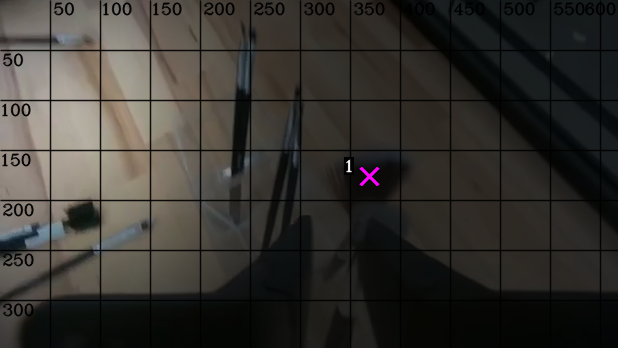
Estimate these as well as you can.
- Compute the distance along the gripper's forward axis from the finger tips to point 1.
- Roughly 0.025 metres.
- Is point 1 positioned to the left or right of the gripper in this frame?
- Right.
